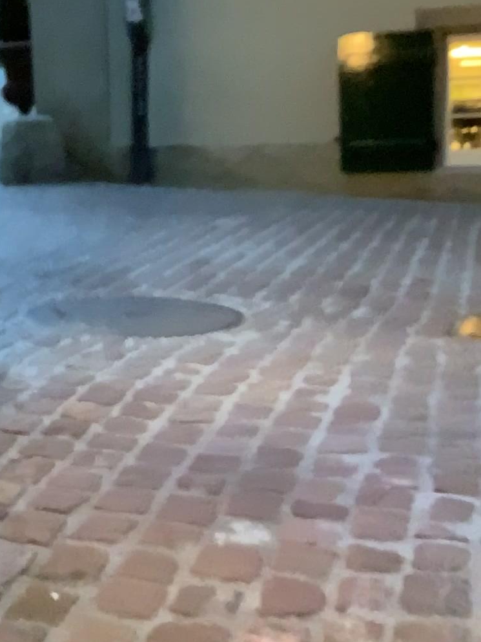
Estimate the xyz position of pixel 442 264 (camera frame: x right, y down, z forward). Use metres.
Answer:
(0.82, -0.23, 4.31)

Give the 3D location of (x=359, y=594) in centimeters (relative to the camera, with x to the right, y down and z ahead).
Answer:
(17, 39, 154)

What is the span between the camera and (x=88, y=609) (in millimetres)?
1504

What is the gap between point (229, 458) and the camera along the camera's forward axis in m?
2.06

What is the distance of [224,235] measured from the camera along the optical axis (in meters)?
4.86

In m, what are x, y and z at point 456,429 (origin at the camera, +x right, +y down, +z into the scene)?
(0.45, 0.22, 2.23)

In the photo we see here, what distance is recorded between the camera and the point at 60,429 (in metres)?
2.19

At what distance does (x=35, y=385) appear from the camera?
247cm

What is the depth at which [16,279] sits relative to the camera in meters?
3.72

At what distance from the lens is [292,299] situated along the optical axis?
11.8 feet

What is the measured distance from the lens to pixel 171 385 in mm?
2525

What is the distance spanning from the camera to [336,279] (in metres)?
3.98
